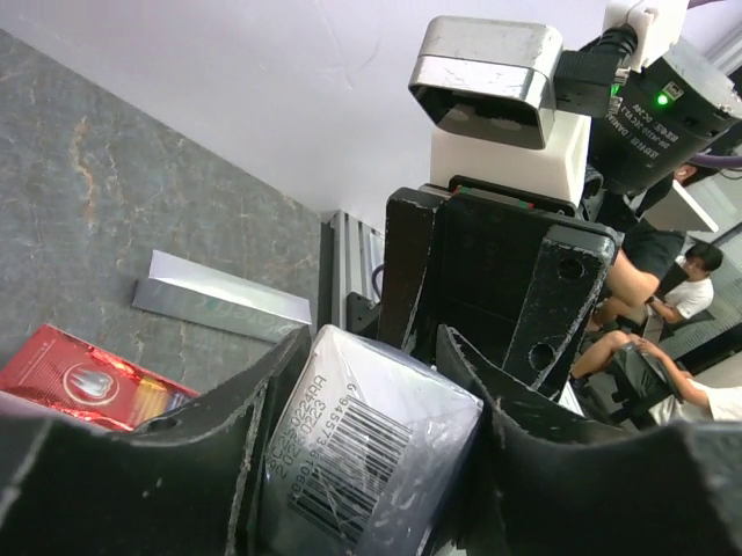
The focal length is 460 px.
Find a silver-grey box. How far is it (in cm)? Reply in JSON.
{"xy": [187, 290], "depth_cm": 41.4}
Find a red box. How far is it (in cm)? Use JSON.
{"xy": [58, 371], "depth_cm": 29.9}
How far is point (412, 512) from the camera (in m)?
0.081
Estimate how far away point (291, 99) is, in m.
0.658
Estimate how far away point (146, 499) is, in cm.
3.1
